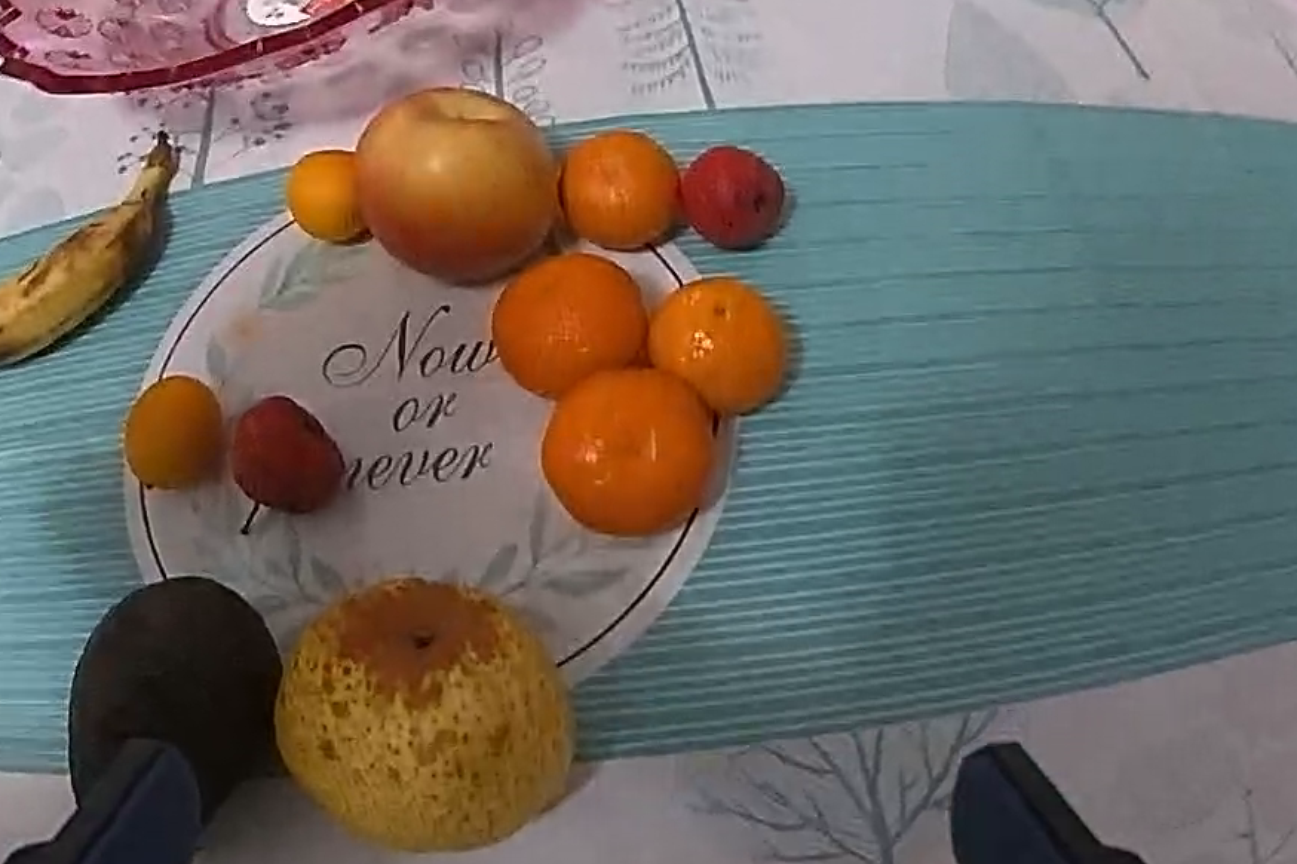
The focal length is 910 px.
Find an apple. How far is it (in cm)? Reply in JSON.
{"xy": [457, 184], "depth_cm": 25.2}
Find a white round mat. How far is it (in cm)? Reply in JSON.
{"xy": [425, 414], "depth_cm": 28.2}
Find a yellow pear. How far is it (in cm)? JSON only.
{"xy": [425, 714], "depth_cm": 18.7}
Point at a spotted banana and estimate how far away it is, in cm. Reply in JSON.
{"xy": [39, 288], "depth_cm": 28.5}
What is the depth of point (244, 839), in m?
0.234
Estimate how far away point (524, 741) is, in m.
0.194
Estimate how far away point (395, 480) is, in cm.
27.4
